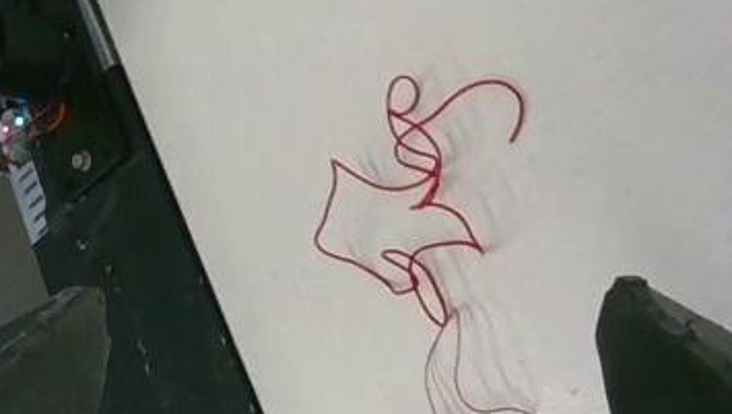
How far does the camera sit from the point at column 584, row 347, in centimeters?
Somewhere near 42 cm.
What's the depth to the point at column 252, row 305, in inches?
21 in.
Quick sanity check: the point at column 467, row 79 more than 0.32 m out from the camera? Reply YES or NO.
YES.
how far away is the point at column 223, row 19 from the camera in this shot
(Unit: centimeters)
It's 54 cm away.
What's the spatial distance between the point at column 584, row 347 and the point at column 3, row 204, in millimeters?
440 mm
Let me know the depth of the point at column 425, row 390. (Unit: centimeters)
Approximately 46 cm.
